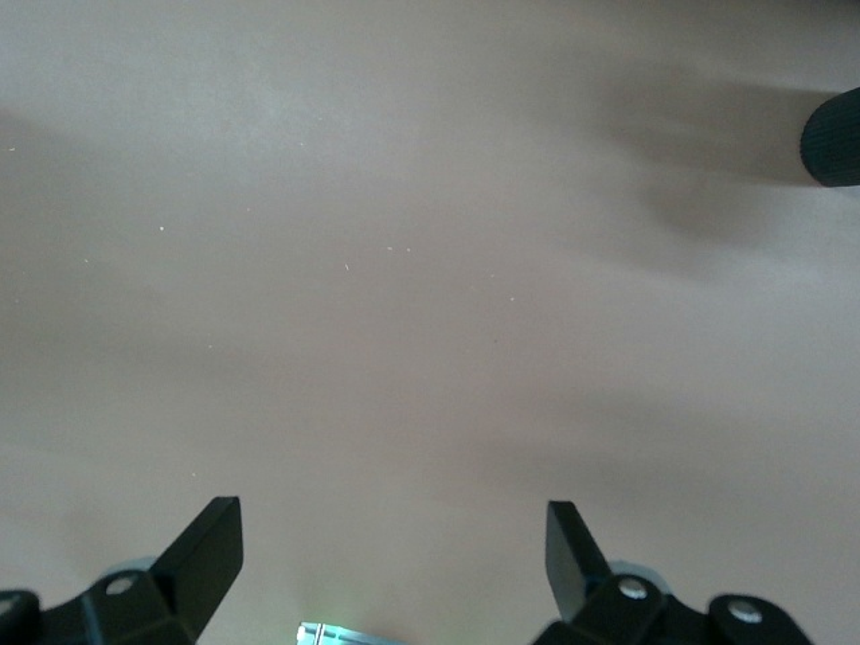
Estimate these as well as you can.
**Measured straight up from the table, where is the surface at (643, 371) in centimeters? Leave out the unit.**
0.0

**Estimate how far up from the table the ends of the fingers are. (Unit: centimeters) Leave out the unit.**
44.8

